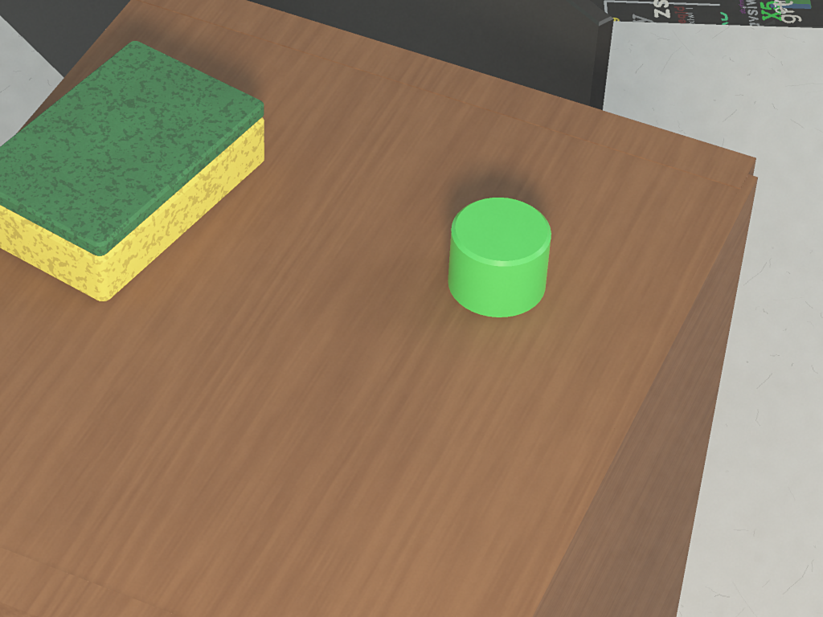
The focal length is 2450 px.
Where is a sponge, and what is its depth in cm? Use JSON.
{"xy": [124, 168], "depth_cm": 79.0}
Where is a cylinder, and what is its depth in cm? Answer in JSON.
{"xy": [498, 257], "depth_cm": 77.1}
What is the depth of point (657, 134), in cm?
85.3
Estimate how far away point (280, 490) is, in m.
0.733
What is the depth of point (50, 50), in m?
1.411
